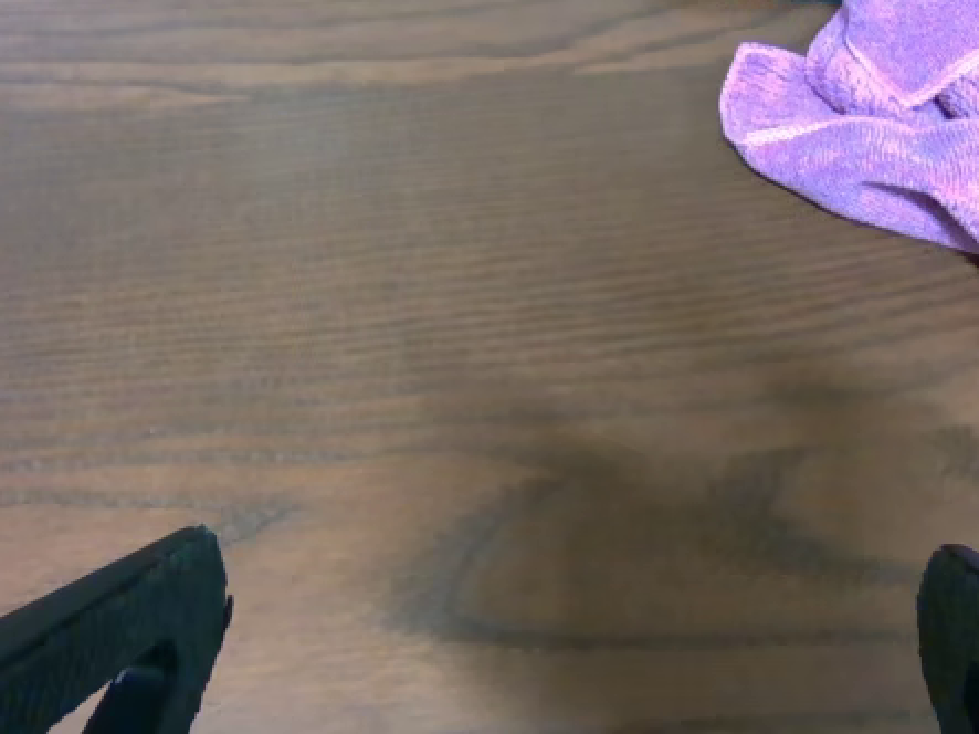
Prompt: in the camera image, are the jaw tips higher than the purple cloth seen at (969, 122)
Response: No.

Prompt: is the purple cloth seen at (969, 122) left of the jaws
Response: No.

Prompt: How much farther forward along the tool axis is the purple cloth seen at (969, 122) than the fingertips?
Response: 17.9 cm in the pointing direction.

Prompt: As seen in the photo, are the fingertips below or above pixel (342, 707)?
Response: The fingertips appear above pixel (342, 707) in the photo.

